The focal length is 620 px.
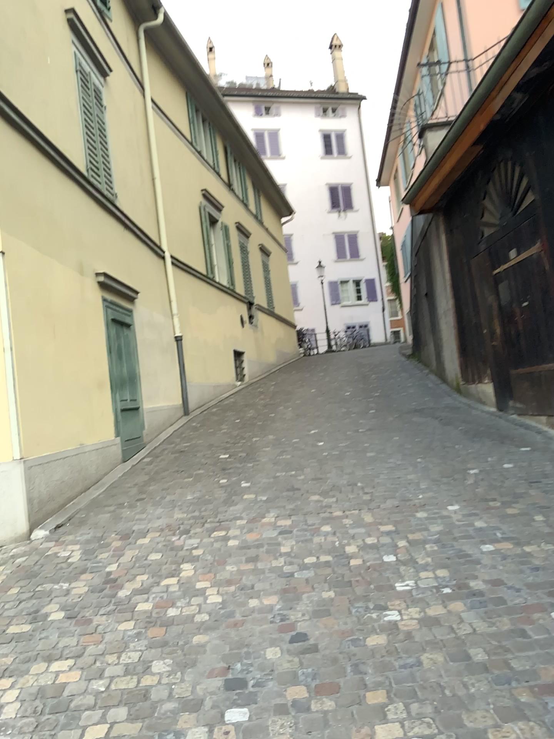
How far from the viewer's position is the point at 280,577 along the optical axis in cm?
355

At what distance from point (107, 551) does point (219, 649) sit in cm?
164

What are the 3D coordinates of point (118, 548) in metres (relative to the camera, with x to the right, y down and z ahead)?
(-1.10, 1.24, 4.23)

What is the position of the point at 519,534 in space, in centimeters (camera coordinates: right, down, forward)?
(149, 103, 381)

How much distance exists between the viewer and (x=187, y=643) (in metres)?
2.90

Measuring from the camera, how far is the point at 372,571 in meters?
3.51

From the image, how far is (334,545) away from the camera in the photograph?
3.97m

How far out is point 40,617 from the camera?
331 centimetres

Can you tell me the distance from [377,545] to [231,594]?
1.03 m

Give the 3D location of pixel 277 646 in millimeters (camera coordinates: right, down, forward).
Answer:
(-5, 1270, 2803)

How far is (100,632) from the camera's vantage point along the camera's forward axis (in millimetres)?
3084

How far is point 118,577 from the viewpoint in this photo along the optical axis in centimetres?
374

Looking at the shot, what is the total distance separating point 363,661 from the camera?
2.62 m

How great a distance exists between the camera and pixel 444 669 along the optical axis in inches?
98.3
